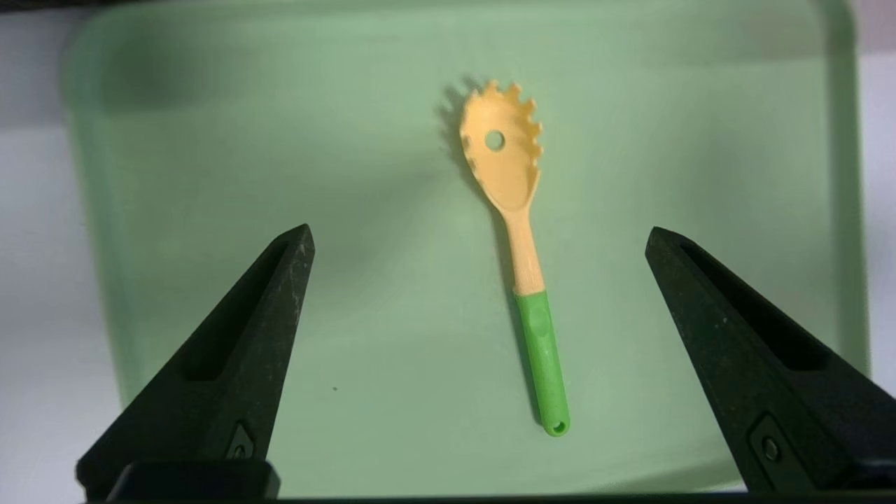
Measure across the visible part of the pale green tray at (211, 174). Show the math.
Physical size ≈ 40.4 cm
Opposite edges: (94, 250), (862, 242)
Apparent size = √((862 − 94)² + (250 − 242)²) = 768 px
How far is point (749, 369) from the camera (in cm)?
8.2
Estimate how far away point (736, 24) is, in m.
0.24
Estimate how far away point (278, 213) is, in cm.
21.3
